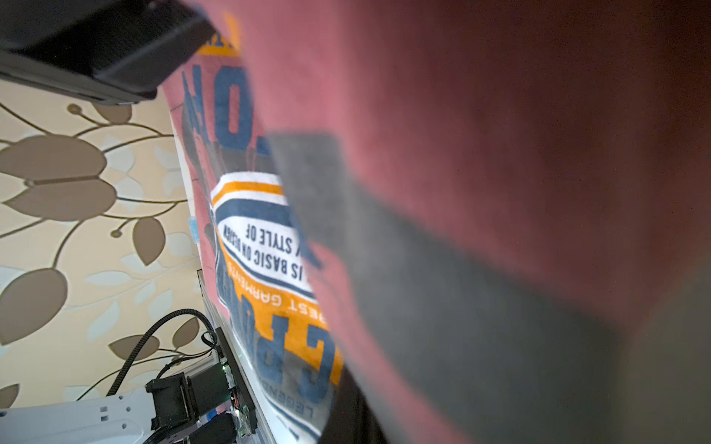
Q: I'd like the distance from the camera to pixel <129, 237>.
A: roughly 562 mm
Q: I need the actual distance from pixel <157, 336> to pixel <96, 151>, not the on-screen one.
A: roughly 461 mm
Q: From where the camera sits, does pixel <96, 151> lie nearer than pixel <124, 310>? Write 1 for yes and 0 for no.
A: 1
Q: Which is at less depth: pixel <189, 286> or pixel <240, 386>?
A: pixel <240, 386>
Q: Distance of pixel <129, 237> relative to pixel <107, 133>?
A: roughly 211 mm
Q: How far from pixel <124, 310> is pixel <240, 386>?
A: roughly 414 mm
